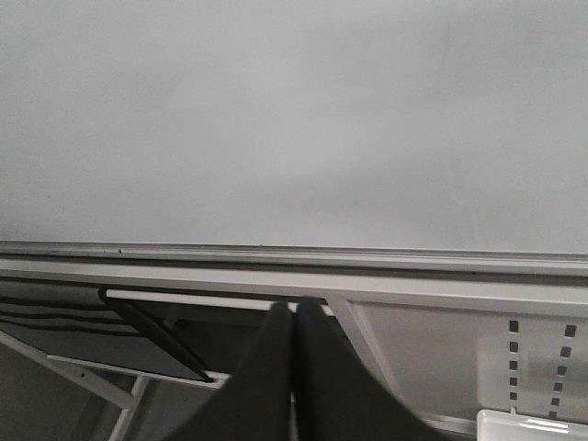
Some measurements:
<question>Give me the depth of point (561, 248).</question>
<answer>Depth: 0.266 m.</answer>
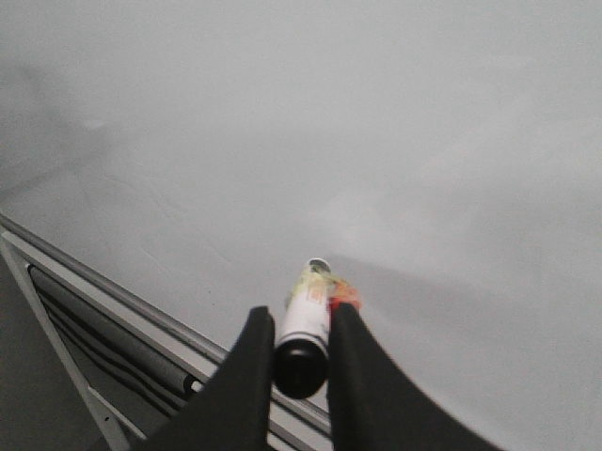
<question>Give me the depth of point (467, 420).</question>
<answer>Depth: 0.248 m.</answer>
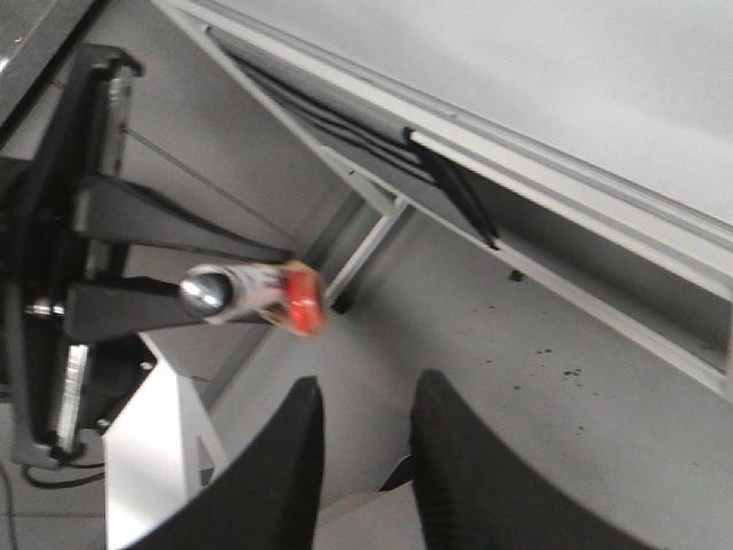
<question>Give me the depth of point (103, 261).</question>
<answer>Depth: 0.218 m.</answer>
